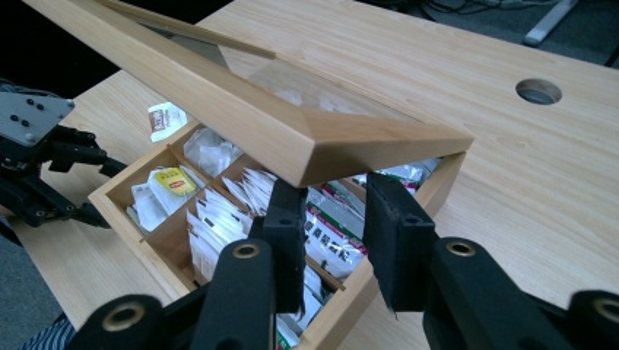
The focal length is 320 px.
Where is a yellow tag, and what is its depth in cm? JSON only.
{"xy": [172, 178], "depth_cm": 28.8}
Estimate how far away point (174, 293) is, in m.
0.213
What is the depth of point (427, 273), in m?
0.076
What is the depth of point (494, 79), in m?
0.405
